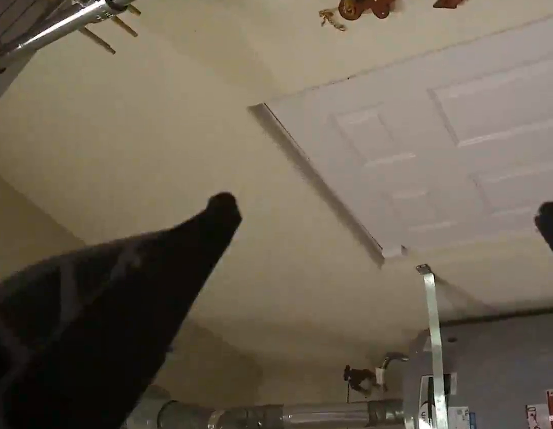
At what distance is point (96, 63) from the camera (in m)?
1.318

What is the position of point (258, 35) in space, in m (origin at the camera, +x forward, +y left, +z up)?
(1.100, 0.053, 0.396)

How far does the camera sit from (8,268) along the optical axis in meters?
1.933

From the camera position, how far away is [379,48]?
104.3 cm

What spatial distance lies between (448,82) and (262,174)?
65.1 centimetres

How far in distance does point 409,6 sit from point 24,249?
169.6 cm

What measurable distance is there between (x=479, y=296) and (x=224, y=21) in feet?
4.606

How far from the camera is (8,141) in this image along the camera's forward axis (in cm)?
173.1

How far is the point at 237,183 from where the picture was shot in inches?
62.93

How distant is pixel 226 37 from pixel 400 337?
5.374ft

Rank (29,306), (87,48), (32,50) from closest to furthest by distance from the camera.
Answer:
(29,306)
(32,50)
(87,48)

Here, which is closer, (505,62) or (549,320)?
(505,62)

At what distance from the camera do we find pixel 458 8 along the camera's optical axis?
35.78 inches

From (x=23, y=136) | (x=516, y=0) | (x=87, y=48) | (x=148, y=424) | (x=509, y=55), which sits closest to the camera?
(x=516, y=0)

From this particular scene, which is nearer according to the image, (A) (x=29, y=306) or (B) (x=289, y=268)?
(A) (x=29, y=306)

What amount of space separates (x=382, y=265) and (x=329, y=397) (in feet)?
3.641

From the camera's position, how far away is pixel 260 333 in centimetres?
259.0

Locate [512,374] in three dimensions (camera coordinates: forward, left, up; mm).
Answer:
(1608, -762, -557)

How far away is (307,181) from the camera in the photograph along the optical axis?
4.956ft

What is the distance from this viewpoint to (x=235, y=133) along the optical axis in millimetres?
1407

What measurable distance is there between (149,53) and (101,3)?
78.7cm

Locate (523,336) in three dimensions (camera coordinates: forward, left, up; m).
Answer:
(1.698, -0.854, -0.462)

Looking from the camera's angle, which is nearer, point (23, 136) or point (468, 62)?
point (468, 62)
